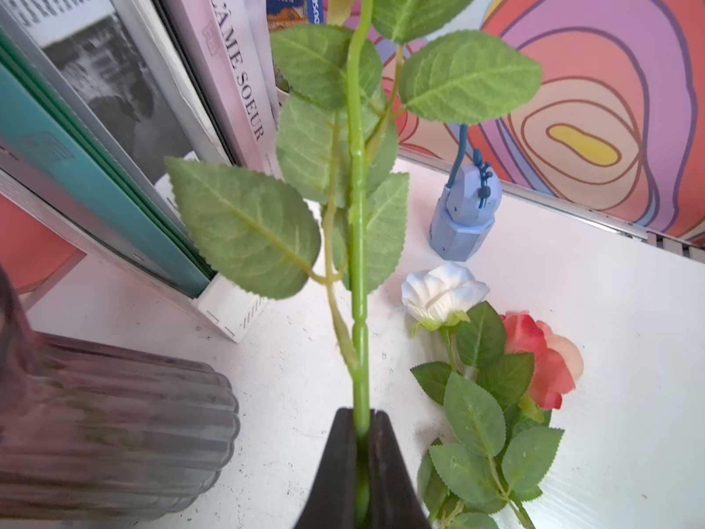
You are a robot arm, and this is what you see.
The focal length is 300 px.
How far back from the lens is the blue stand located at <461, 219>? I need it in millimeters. 304 millimeters.
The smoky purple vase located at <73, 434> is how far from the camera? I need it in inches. 5.0 inches.
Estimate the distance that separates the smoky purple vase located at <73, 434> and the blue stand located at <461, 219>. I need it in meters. 0.311 meters.
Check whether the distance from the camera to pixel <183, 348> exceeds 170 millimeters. Yep.
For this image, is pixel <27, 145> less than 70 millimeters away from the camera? Nope.
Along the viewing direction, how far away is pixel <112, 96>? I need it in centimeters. 15.1 centimeters.
